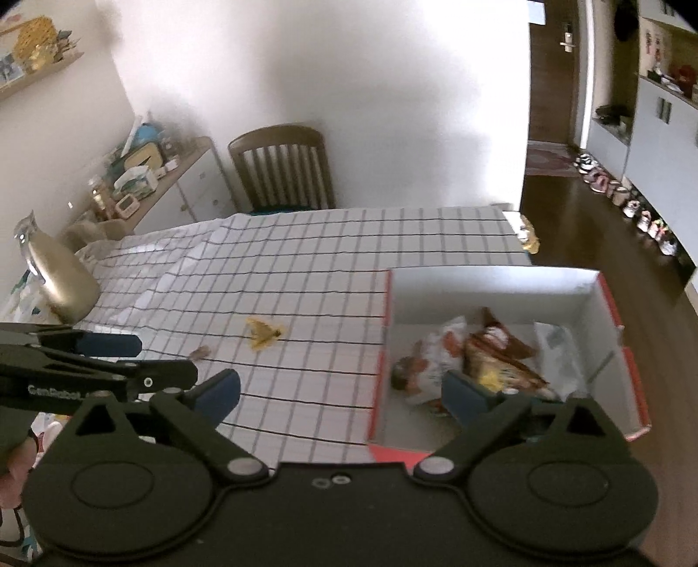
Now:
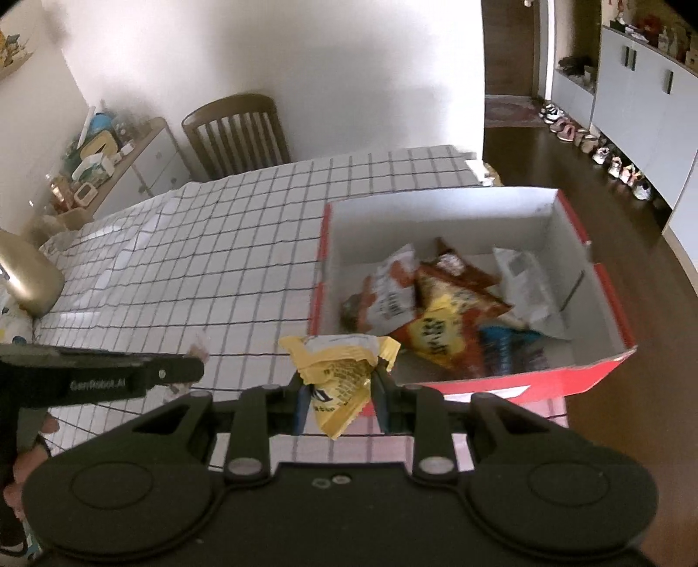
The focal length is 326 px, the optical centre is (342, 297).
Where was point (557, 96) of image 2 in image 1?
[592, 145]
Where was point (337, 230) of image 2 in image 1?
[397, 297]
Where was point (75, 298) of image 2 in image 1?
[112, 313]
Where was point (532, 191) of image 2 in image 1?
[575, 272]
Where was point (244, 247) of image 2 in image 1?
[295, 292]
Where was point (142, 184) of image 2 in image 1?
[184, 202]
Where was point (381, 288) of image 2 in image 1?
[433, 355]
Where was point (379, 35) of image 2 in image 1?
[430, 79]
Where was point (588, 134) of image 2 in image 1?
[620, 186]
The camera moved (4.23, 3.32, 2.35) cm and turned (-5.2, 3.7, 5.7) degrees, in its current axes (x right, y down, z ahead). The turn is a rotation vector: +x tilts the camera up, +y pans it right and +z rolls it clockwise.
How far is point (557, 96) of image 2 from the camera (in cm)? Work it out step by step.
Same point in image 1: (592, 145)
Lens distortion: too large to triangulate
Estimated depth ≈ 188.9 cm
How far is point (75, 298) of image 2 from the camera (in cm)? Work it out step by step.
Same point in image 1: (112, 313)
Lens distortion: too large to triangulate
Estimated depth ≈ 54.2 cm
